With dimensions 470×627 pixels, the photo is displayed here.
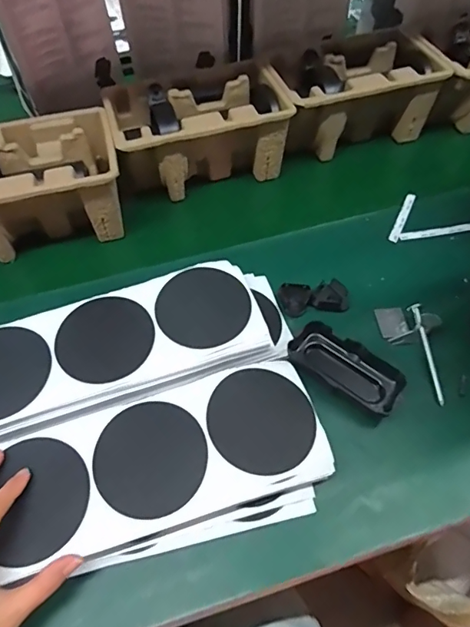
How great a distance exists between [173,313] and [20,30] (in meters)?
0.45

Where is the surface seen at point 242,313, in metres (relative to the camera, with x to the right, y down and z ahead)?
(0.007, 0.000, 0.456)

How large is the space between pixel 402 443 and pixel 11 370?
36.4 cm

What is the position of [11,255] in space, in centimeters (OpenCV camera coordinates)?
(-27.8, -7.2, 55.7)

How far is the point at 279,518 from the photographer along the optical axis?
0.39 meters

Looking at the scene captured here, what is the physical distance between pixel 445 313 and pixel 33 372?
0.43 metres

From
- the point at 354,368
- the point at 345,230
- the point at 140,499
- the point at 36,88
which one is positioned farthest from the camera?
the point at 36,88

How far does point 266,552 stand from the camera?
379mm

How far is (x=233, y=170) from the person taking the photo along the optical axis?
65.1 cm

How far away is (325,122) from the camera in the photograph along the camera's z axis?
61.4cm

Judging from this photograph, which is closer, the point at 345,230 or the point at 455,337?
the point at 455,337

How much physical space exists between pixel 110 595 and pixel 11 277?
0.39m

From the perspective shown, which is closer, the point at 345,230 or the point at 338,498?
the point at 338,498

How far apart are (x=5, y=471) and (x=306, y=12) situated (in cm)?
71.2

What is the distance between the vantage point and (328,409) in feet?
1.44

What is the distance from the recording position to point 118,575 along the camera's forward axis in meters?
0.37

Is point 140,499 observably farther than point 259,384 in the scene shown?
No

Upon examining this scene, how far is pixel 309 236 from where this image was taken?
0.57 m

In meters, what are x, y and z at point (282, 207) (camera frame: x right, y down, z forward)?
(0.068, -0.155, 0.671)

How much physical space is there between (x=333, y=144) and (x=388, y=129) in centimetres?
11.5

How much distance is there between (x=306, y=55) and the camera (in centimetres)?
63.3

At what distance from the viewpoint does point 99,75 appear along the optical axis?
27.17 inches

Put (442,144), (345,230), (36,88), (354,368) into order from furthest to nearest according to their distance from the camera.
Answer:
(442,144) > (36,88) > (345,230) > (354,368)
